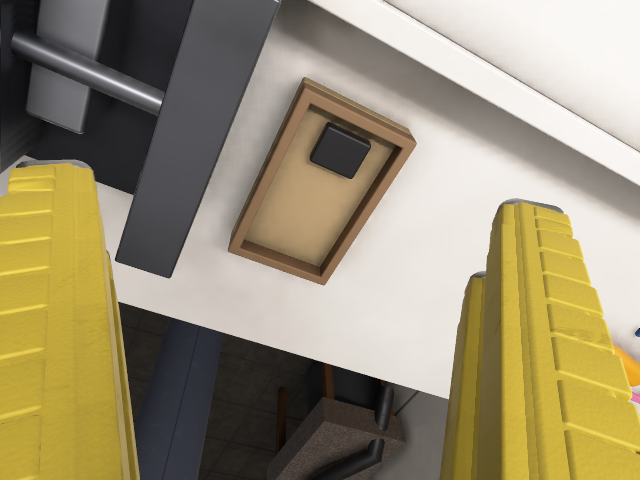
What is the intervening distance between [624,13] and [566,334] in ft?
1.28

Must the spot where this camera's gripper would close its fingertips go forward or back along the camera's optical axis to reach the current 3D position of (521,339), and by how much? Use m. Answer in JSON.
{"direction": "back", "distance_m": 0.059}

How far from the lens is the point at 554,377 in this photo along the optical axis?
0.08 meters

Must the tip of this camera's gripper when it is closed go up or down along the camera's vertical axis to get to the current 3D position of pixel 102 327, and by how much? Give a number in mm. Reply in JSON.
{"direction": "down", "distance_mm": 17}

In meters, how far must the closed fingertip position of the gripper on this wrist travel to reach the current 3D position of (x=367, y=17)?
0.20

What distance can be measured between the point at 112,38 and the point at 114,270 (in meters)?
0.27

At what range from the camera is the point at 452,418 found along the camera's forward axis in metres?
0.11

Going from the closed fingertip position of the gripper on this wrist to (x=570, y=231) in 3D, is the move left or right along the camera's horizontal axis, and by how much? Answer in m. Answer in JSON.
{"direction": "right", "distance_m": 0.077}

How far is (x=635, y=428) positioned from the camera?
0.235 feet

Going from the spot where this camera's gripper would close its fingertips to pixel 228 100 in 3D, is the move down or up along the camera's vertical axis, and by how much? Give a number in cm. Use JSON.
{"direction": "up", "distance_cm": 7.7}

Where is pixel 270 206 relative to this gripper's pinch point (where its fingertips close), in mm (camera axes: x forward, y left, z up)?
(286, 42, 32)

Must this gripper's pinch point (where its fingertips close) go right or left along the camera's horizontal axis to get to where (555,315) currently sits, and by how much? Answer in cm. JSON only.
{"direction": "right", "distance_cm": 5.6}

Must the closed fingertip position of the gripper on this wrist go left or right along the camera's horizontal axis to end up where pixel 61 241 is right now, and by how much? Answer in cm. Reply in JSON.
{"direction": "left", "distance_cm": 4.9}

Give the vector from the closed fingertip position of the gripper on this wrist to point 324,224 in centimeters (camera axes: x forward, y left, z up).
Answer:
(30.1, -1.1, 1.5)

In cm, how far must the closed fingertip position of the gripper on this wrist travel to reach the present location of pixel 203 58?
14.0

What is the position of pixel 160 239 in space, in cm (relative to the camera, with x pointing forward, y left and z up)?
(29.7, 10.8, 0.0)

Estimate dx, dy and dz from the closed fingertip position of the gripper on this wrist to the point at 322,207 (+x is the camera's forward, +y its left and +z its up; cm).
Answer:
(28.9, -0.9, 3.1)

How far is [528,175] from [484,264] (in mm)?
116

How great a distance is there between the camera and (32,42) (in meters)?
0.27

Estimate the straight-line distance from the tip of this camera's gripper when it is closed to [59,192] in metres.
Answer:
0.07
